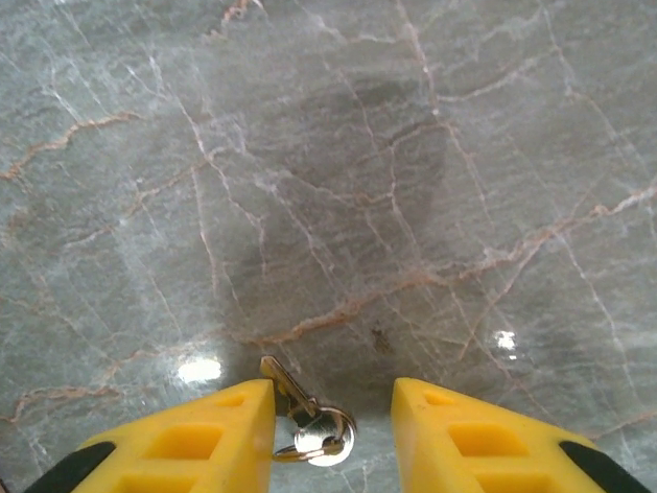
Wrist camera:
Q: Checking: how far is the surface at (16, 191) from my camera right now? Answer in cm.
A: 8.8 centimeters.
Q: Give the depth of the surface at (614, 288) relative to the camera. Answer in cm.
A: 8.2 centimeters.
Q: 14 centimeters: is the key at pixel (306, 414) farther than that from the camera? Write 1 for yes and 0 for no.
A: 0
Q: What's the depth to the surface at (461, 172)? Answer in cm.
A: 7.9 centimeters.
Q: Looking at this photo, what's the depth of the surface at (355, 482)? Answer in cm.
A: 10.0 centimeters.
